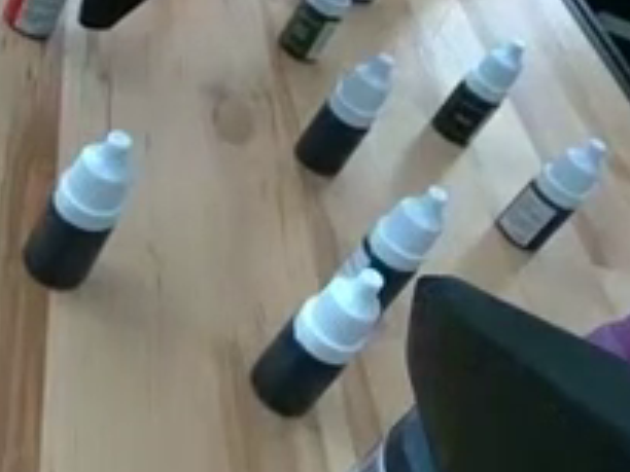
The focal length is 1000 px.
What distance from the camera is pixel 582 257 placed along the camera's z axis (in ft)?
1.375

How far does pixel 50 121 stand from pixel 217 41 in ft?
0.350

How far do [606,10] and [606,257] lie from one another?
0.493m

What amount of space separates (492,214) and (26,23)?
194 millimetres

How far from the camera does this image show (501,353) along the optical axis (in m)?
0.090

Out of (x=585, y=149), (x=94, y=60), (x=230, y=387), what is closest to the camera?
(x=230, y=387)

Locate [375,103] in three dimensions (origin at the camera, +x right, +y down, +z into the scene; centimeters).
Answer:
(1.9, -4.6, 35.2)

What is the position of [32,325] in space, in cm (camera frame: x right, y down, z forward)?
(-7.3, 2.3, 25.1)

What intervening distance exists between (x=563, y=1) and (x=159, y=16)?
0.328 m

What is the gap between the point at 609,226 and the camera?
1.479ft

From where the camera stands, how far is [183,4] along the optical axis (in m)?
0.405

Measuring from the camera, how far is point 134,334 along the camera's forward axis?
0.268m

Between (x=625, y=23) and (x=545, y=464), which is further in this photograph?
(x=625, y=23)

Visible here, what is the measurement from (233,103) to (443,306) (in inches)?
10.97

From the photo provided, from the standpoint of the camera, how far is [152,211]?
1.004 feet

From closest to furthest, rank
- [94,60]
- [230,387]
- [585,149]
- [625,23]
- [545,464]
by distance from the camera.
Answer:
[545,464]
[230,387]
[94,60]
[585,149]
[625,23]

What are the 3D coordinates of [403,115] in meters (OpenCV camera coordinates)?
(0.035, -0.051, 0.432)

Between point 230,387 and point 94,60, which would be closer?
point 230,387

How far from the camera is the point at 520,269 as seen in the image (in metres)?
0.389

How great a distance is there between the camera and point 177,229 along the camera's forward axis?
1.005ft

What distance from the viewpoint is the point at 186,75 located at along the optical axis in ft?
1.216

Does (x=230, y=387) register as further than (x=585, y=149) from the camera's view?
No

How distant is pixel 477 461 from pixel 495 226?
1.030 feet
